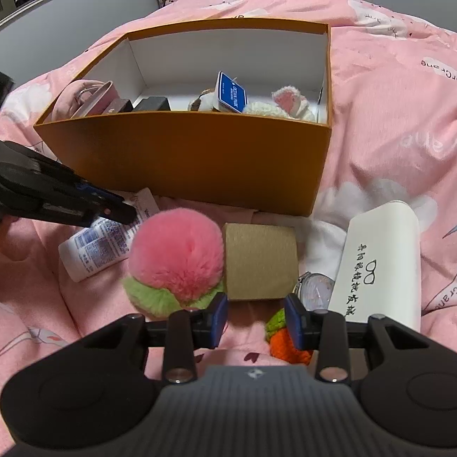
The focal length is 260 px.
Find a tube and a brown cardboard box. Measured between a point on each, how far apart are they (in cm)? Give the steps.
Tube: pixel (92, 246), depth ≈ 21.8 cm
Brown cardboard box: pixel (259, 260), depth ≈ 20.0 cm
Difference in the image plane ≈ 16.0 cm
Depth difference = 21.8 − 20.0 = 1.8 cm
Straight-line distance = √(difference in the image plane² + depth difference²) = √(16.0² + 1.8²) = 16.1 cm
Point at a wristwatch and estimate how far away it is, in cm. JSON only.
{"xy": [314, 284], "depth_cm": 19.9}
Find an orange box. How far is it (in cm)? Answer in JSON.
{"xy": [191, 154], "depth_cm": 20.2}
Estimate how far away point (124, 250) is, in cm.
22.6
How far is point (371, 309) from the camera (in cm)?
14.3
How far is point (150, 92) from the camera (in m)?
0.37
